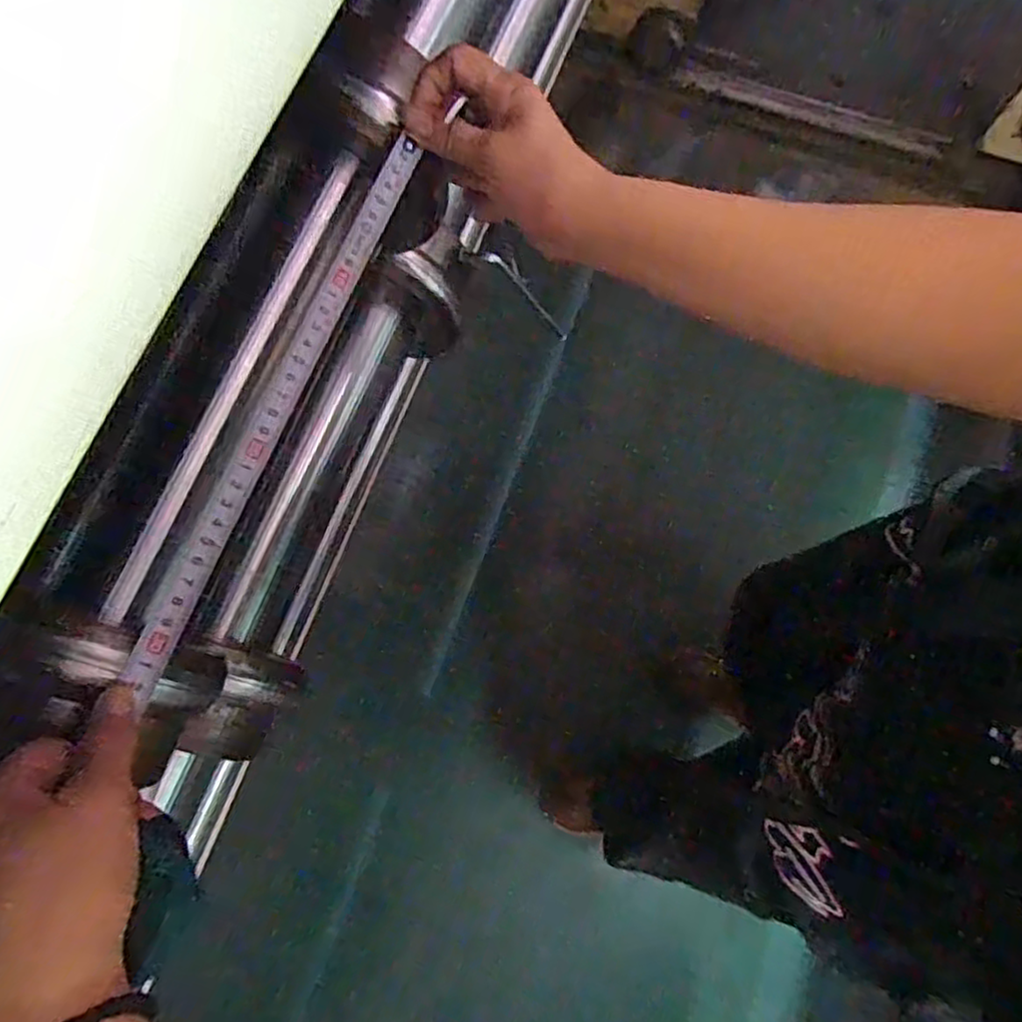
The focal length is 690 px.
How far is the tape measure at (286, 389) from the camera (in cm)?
34.4
